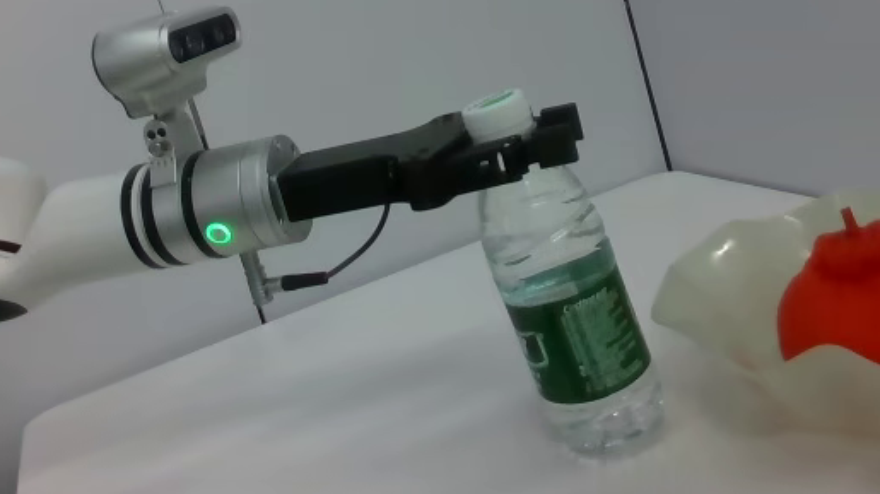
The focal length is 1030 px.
- true width of the bottle seen at (544, 236): 0.056 m.
- the bottle seen at (544, 236) max extent: 0.137 m.
- measured depth of the bottle seen at (544, 236): 0.491 m.
